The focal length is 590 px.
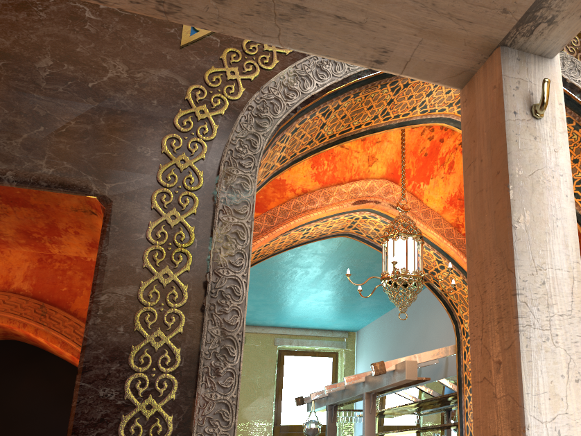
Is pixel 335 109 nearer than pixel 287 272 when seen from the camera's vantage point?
Yes

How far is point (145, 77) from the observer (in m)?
3.81

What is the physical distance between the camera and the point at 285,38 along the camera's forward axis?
174cm

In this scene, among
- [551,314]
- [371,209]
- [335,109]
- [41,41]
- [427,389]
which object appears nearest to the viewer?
[551,314]

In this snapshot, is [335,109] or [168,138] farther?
[335,109]

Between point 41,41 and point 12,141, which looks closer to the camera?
point 12,141

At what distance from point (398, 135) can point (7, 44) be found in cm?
453

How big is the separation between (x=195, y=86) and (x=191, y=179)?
616mm

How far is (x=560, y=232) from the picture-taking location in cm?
148

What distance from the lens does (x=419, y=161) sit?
24.5 ft

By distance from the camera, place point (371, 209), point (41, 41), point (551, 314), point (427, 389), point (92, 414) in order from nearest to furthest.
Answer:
point (551, 314)
point (92, 414)
point (41, 41)
point (371, 209)
point (427, 389)

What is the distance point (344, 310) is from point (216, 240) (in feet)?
31.8

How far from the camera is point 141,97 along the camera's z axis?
376 cm

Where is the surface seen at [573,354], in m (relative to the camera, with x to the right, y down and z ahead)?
(0.70, 0.34, 1.35)

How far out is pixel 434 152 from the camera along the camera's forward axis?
7.42 metres

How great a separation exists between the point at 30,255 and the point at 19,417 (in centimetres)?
170

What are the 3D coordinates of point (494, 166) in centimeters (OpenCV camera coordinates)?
(56, -15, 159)

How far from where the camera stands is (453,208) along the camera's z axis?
7668 millimetres

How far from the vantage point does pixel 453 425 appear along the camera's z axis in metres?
8.36

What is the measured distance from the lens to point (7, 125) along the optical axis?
11.6 feet

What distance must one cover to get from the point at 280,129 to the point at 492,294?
263 cm

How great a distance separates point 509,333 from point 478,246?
308mm

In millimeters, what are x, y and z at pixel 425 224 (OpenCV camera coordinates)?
(1720, 71, 7472)
